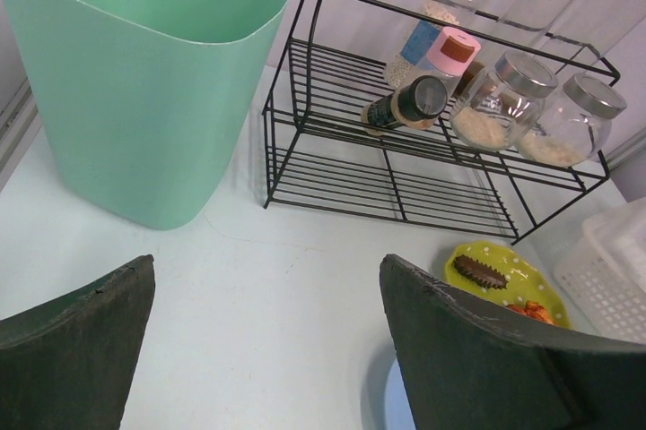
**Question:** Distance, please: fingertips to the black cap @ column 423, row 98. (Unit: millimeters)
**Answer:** around 284 millimeters

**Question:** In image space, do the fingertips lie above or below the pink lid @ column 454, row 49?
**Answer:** below

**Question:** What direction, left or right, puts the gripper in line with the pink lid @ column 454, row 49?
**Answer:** right

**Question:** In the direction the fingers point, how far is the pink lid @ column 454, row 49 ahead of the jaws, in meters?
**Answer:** around 0.318 meters

